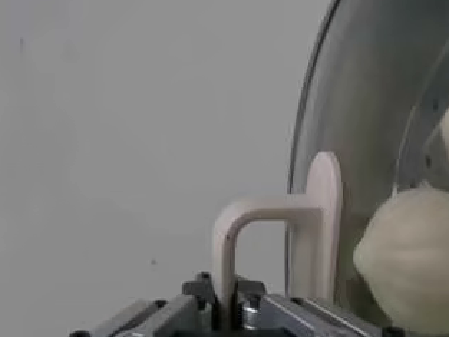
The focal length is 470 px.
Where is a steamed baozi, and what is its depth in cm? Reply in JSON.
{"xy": [419, 261], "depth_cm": 23.0}
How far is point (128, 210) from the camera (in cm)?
50.0
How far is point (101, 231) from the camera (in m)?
0.501
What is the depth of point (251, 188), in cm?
50.4
